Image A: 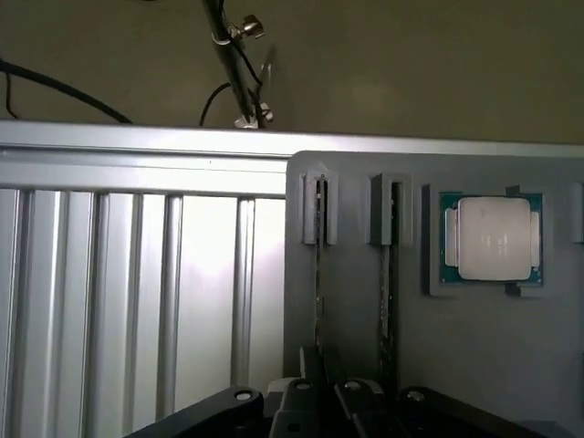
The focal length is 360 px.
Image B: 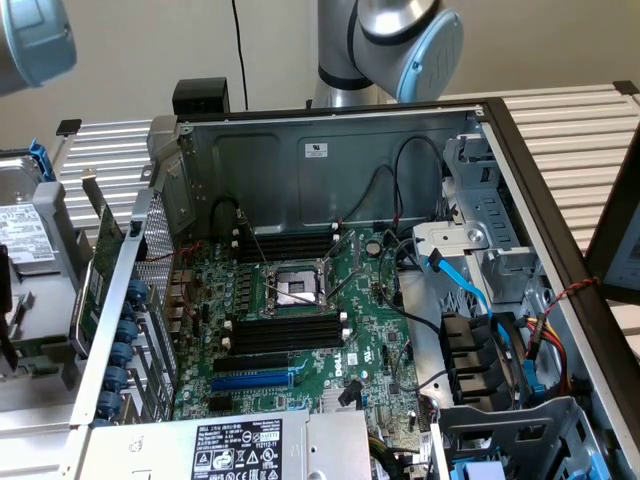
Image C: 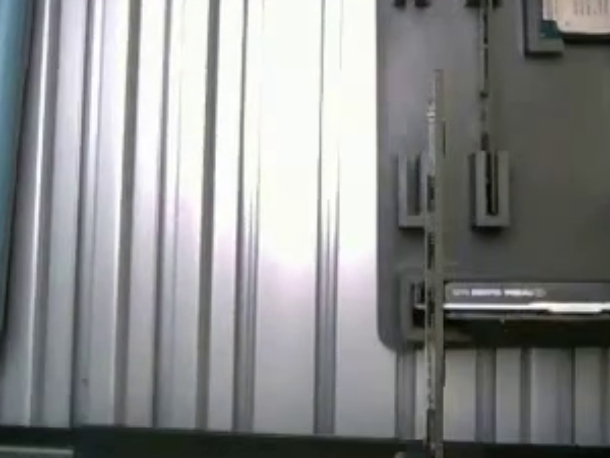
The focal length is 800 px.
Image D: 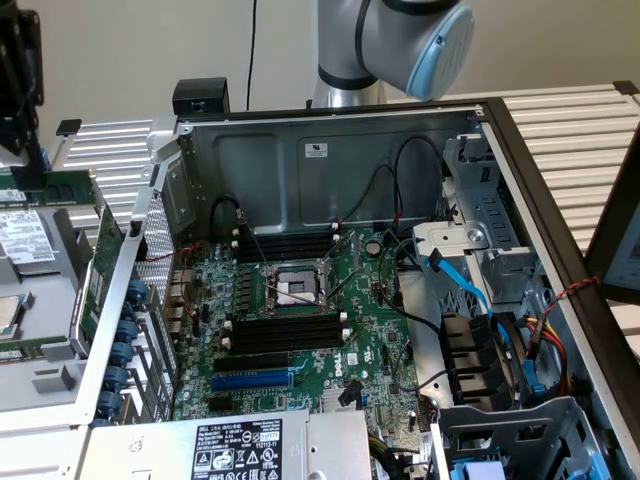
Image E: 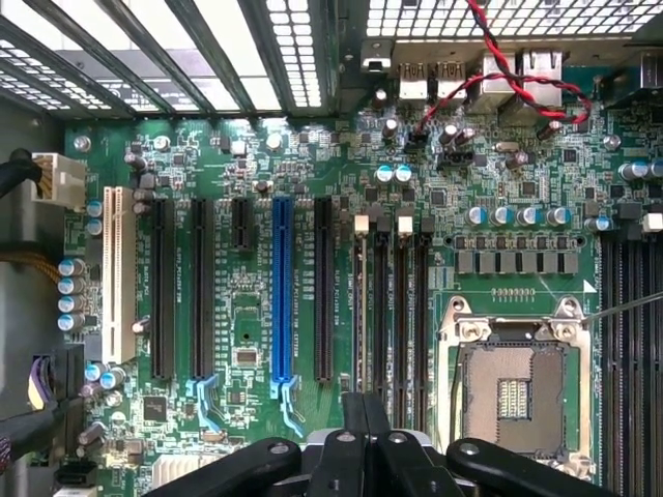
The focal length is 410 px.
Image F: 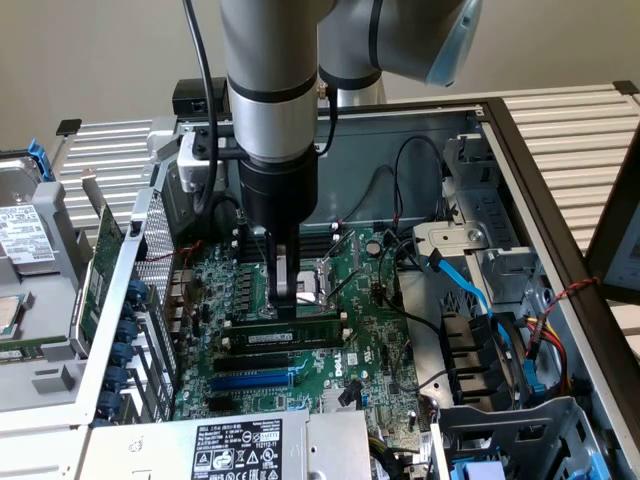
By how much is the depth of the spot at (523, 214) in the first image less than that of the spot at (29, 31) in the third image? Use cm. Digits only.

21.2

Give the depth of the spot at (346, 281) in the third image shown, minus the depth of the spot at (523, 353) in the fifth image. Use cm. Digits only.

19.3

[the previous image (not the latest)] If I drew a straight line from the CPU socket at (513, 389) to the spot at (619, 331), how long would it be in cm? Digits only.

6.0

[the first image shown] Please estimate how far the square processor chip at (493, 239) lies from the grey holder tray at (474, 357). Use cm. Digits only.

6.4

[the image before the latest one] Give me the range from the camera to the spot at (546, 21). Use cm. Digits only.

15.9

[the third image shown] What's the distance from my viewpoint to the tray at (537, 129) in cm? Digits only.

38.2

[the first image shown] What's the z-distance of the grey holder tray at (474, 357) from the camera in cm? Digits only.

18.8

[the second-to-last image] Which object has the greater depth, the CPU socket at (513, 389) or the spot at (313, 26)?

CPU socket at (513, 389)

